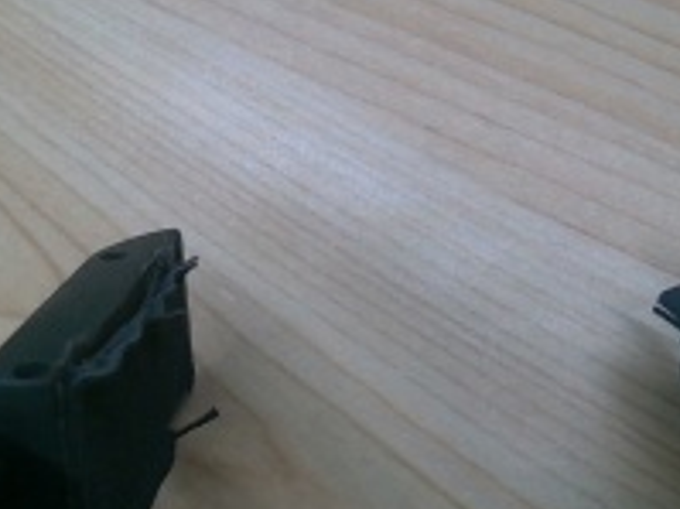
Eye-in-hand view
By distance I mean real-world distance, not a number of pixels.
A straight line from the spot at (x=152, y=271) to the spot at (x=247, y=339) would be 3.0 cm long.
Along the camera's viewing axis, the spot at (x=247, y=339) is 11.1 cm out.
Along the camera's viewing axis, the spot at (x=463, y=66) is 13.4 cm out.
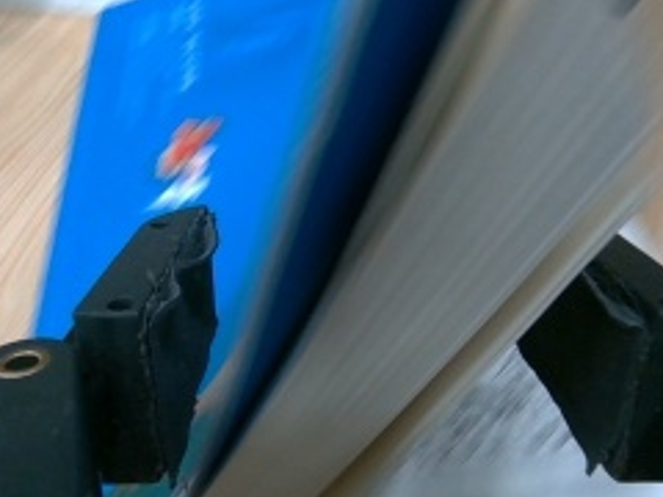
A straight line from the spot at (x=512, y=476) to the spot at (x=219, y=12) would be 18.4 cm long.
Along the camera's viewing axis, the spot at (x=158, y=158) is 19.6 cm out.
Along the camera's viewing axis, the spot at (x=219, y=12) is 22.3 cm out.
